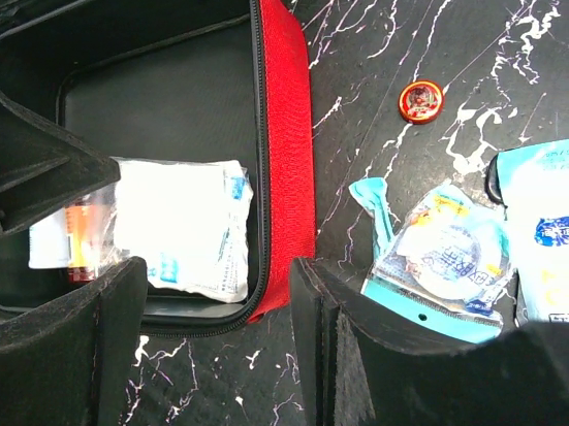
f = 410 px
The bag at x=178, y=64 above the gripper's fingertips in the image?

yes

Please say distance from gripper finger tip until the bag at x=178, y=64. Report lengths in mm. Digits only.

233

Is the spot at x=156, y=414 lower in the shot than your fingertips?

yes

